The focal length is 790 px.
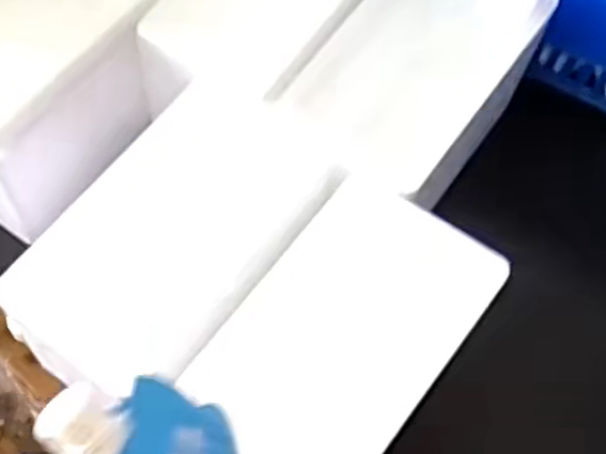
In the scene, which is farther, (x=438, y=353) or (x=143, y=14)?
(x=143, y=14)

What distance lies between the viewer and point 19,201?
59.8 cm

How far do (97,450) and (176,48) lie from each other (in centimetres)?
37.9

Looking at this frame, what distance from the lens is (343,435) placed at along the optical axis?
0.48m

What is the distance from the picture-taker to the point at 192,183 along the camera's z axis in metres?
0.57

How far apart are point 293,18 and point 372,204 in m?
0.16

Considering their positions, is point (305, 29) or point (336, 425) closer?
point (336, 425)

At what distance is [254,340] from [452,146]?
0.672 feet

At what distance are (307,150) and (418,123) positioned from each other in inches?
3.30

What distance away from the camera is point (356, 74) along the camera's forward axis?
61.2 centimetres

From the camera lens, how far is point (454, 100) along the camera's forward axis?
0.61m

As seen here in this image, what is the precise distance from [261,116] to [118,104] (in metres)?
0.14

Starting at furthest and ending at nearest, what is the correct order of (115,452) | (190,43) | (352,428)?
(190,43)
(352,428)
(115,452)

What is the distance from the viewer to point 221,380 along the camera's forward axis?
49.5 cm

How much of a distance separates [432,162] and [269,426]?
0.22 m

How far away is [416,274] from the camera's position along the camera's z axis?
0.54m

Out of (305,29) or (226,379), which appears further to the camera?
(305,29)

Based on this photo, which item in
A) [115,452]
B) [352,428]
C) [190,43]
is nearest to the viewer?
[115,452]

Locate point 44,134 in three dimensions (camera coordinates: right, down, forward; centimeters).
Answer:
(-19.6, -7.1, 58.8)

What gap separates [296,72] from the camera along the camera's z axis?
23.78 inches

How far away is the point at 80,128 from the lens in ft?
2.05

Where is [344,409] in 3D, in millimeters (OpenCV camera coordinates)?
(25, 113, 492)

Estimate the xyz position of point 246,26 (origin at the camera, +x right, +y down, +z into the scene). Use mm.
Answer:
(-45, -152, 616)
